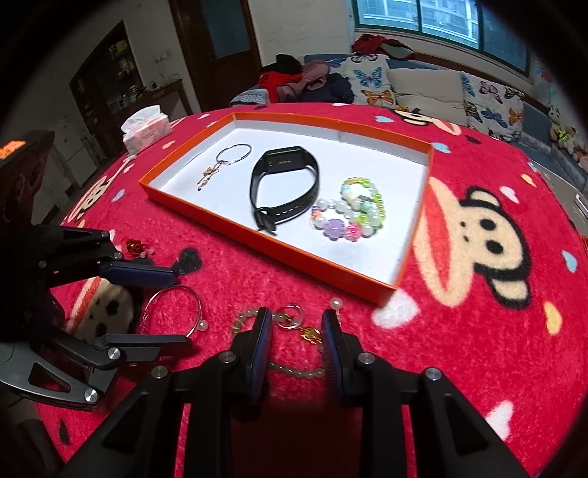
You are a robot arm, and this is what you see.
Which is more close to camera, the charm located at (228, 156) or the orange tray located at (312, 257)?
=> orange tray
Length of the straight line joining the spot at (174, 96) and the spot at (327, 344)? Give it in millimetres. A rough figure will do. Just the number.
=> 2957
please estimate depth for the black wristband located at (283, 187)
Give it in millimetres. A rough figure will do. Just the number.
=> 217
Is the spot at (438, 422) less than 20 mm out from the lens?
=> no
